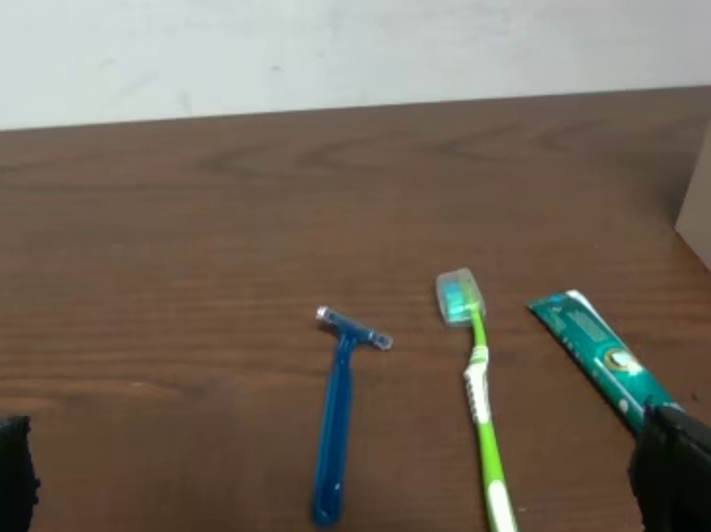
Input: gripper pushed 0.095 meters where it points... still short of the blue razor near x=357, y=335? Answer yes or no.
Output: Yes.
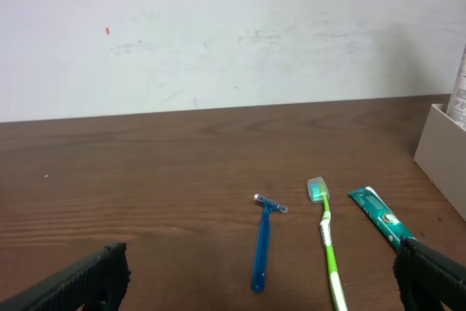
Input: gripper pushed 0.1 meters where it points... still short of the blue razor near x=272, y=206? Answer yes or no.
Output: Yes.
